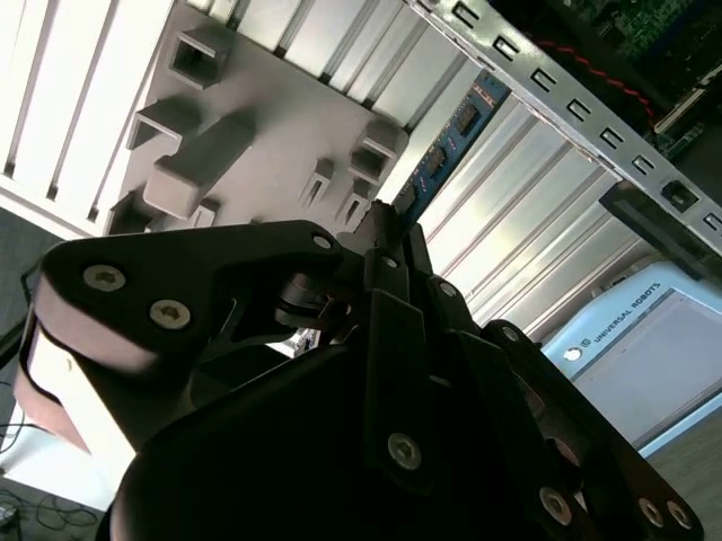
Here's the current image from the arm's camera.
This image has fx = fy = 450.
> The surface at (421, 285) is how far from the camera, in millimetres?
Around 135 millimetres.
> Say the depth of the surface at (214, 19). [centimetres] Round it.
34 centimetres, roughly.
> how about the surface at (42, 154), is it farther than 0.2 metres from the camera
yes
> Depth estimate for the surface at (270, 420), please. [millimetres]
68 millimetres from the camera.
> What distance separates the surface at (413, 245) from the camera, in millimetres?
Close to 149 millimetres.
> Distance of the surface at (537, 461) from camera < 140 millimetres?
yes
